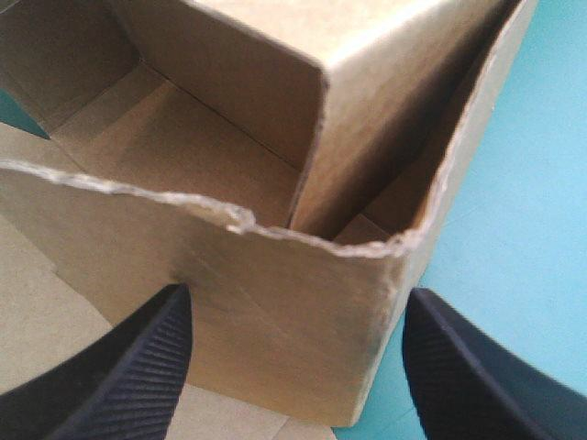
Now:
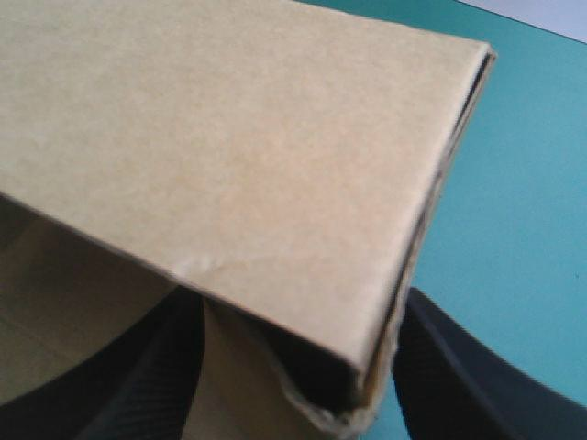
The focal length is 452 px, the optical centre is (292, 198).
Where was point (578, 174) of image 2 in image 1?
out of view
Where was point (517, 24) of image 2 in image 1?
out of view
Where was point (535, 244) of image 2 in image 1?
out of view
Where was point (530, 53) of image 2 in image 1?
out of view
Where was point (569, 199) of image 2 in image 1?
out of view
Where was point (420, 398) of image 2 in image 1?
on the gripper
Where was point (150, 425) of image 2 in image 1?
on the gripper
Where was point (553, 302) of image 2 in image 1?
out of view
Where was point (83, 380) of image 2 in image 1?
on the gripper
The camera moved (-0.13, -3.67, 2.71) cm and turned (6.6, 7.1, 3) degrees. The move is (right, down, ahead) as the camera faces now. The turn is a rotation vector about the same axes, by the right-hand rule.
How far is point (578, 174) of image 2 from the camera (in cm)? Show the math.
Same point in image 1: out of view, so can't triangulate
Depth by eye: about 30.1 cm
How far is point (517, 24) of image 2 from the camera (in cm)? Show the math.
Same point in image 1: out of view, so can't triangulate
Depth by eye: about 38.7 cm
